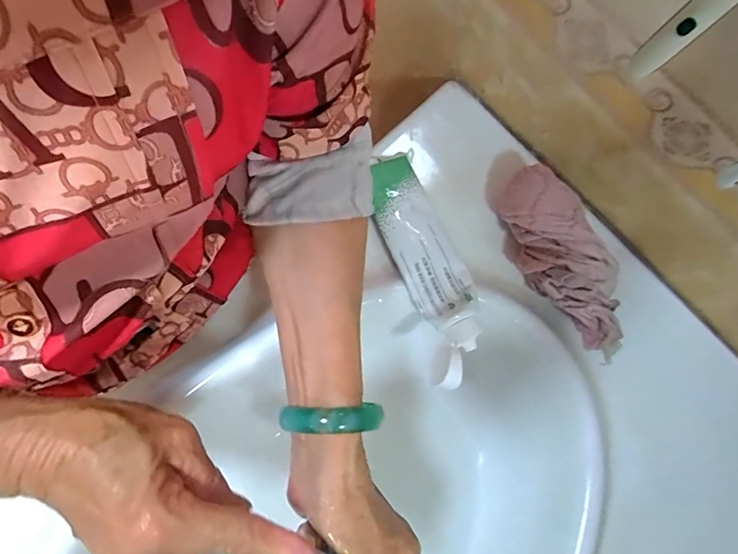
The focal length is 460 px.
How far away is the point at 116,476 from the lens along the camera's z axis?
0.696 ft

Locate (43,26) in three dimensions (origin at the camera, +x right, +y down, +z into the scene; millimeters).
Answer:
(-85, -65, 121)

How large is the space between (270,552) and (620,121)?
38.2 centimetres

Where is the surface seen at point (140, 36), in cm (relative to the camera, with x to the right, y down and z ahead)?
(-6.6, -6.9, 13.4)

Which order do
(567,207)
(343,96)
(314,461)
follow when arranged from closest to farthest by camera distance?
(343,96) → (314,461) → (567,207)

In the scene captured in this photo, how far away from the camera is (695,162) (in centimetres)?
33.8

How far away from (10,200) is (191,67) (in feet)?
0.23

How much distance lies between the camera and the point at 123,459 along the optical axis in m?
0.22

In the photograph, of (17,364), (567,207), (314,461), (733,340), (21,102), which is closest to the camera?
(21,102)

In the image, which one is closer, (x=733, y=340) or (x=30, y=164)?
(x=30, y=164)

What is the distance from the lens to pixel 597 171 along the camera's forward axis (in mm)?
417

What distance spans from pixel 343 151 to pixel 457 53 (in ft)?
0.79

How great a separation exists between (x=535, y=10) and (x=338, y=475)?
1.158ft

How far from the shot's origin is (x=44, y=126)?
0.451 feet

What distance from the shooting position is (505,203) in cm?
40.5

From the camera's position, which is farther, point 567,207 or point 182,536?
point 567,207

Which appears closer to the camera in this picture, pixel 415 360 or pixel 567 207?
pixel 567 207

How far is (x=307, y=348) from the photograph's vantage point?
278mm

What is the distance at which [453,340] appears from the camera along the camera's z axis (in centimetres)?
37.8

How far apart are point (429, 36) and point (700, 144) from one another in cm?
25.4

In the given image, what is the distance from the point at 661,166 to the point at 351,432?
0.31 metres

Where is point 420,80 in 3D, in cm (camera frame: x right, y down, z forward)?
(5.5, -20.9, 49.3)

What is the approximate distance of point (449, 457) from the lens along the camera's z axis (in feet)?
1.45
